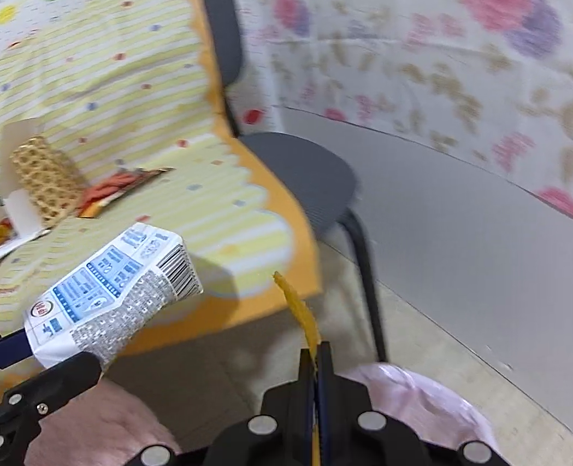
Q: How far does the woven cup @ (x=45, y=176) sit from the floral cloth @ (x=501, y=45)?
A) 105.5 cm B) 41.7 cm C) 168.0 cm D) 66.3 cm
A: D) 66.3 cm
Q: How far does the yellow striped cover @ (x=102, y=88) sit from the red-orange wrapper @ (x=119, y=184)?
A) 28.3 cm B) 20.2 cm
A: B) 20.2 cm
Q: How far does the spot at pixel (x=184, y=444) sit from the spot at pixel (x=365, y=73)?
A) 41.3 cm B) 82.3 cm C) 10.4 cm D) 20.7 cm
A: B) 82.3 cm
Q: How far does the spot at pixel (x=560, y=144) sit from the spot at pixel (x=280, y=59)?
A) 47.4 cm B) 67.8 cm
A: B) 67.8 cm
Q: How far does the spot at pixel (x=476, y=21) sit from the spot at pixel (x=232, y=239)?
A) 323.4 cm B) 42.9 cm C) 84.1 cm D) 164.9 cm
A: B) 42.9 cm
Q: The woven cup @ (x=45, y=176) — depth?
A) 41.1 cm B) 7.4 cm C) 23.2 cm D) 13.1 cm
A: A) 41.1 cm
